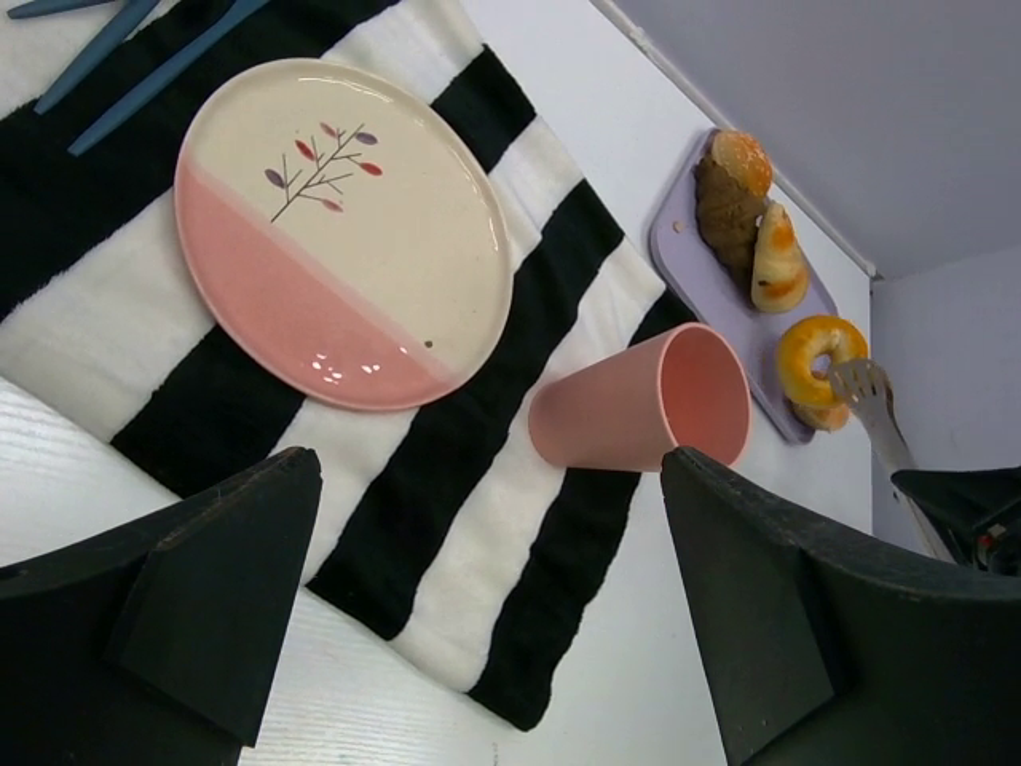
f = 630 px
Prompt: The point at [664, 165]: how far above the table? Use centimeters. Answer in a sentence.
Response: It's 0.0 centimetres up.

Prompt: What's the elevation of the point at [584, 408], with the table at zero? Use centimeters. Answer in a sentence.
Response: Its height is 6.3 centimetres.

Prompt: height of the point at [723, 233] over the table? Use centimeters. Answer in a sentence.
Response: Its height is 2.4 centimetres.

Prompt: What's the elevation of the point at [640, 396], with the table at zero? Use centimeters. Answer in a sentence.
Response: Its height is 11.5 centimetres.

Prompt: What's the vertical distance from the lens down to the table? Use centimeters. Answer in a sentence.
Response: It's 33.2 centimetres up.

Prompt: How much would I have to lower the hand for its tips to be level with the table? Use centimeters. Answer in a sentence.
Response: The drop is 21.2 centimetres.

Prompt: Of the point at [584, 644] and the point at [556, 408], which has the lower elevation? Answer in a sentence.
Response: It's the point at [584, 644].

